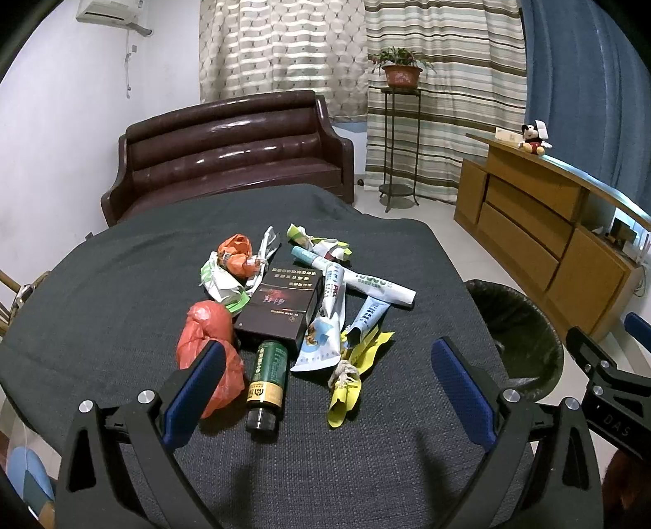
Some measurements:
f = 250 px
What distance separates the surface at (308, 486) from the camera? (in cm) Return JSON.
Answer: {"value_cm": 10}
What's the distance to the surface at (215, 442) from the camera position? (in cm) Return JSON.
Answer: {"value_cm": 12}
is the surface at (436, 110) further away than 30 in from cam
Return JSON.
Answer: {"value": true}
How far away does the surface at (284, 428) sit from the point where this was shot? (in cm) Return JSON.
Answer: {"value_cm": 13}
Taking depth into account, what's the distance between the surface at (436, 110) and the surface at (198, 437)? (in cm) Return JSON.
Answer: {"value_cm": 219}
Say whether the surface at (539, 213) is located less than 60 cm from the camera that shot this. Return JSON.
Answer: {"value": false}
